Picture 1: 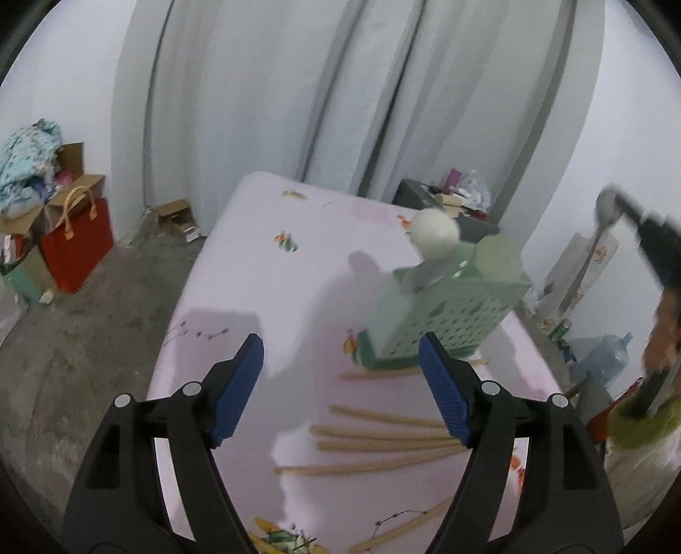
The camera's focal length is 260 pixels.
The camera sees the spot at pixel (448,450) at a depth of 212 mm.
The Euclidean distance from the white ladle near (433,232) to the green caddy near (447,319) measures 92 mm.
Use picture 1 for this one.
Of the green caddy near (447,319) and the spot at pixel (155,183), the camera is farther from the spot at pixel (155,183).
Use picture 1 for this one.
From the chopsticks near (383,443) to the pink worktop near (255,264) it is 279 mm.
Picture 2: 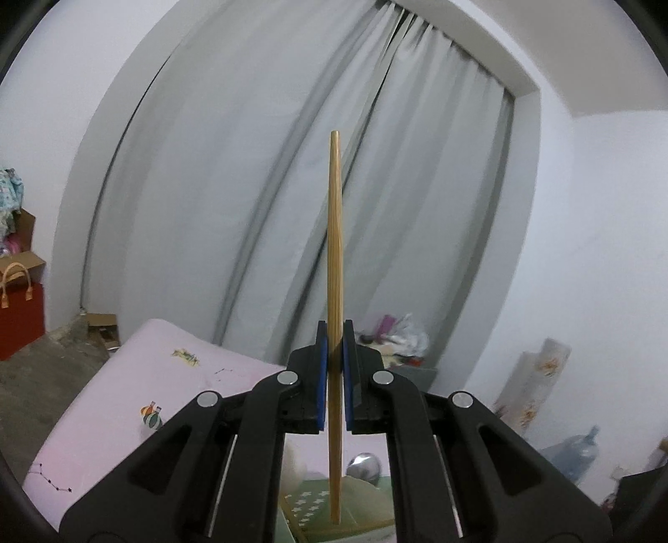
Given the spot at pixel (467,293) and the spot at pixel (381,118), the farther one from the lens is the spot at pixel (467,293).
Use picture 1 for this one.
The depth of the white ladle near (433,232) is 262 mm.
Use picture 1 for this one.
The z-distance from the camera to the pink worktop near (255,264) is 355 mm.
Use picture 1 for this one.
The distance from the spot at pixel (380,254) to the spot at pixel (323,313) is 201 mm.
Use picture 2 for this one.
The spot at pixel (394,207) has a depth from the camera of 1274 mm.
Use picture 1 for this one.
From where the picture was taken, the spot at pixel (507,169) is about 1355 mm away.
